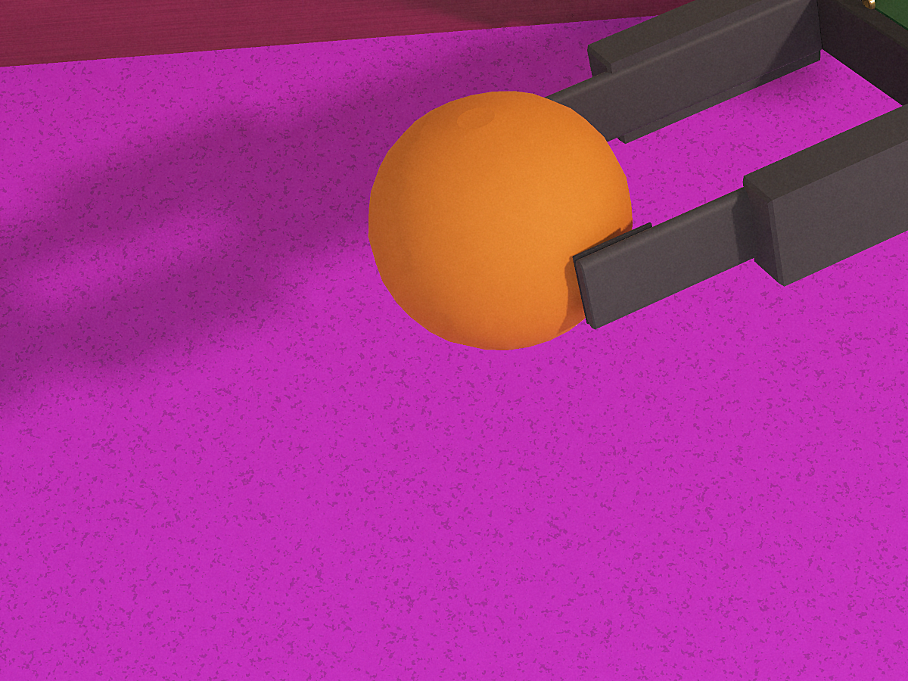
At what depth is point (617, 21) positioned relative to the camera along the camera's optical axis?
35.00 inches

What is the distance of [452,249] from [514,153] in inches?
1.15

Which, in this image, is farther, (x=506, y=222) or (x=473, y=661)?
(x=473, y=661)

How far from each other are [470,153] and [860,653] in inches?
12.47

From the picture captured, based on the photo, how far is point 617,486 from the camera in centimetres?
77.7

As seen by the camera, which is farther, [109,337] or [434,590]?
[109,337]

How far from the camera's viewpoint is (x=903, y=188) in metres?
0.524

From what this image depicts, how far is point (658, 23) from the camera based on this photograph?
1.934 feet

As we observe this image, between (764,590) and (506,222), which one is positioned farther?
(764,590)

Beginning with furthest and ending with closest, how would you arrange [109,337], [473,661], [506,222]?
[109,337] → [473,661] → [506,222]

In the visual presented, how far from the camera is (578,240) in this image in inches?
20.21

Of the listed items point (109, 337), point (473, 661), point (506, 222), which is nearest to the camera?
point (506, 222)

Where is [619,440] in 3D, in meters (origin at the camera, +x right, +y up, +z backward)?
(0.064, -0.039, -0.787)

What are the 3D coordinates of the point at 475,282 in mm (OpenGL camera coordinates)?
(5, 15, -512)

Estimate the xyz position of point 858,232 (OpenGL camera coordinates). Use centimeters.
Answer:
(10.5, 2.8, -52.6)

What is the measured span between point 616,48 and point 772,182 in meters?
0.088

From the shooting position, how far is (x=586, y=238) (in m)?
0.515

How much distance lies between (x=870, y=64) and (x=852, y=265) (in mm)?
254

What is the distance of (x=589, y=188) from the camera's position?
516mm

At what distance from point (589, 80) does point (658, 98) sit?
0.024m

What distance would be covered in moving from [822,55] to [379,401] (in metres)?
0.254

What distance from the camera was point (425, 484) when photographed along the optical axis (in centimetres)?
77.8

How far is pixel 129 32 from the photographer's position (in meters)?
0.867
